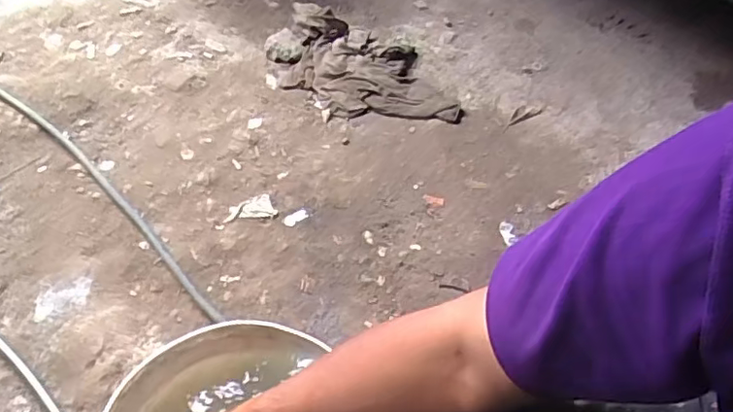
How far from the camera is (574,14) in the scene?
4.465ft

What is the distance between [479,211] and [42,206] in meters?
0.747

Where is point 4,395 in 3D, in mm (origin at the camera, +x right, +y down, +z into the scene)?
(-486, 255, 794)

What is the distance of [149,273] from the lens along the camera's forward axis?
922 millimetres

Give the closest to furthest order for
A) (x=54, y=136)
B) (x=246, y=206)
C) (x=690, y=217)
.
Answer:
(x=690, y=217), (x=246, y=206), (x=54, y=136)

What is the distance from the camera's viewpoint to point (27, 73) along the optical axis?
122.0 cm

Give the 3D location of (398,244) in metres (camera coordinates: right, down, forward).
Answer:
(0.053, 0.064, 0.996)

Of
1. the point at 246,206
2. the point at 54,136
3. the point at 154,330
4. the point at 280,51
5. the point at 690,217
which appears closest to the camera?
the point at 690,217

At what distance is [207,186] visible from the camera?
1030 millimetres

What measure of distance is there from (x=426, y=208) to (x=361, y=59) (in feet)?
1.165

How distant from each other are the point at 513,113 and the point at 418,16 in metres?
0.342

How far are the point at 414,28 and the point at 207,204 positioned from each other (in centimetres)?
61.0

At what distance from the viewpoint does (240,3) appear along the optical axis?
4.437ft

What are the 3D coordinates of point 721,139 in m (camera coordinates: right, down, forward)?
(0.153, -0.029, 0.258)

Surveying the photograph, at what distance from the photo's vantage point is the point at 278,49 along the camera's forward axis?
1.224 m

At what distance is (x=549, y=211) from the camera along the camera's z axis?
1025mm

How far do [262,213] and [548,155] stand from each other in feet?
1.742

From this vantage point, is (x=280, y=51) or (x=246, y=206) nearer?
(x=246, y=206)

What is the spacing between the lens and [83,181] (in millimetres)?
1040

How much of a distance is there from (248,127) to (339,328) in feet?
1.442

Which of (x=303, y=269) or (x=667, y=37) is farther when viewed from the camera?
(x=667, y=37)

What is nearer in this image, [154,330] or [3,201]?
[154,330]

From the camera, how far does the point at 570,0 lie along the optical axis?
138.3 centimetres
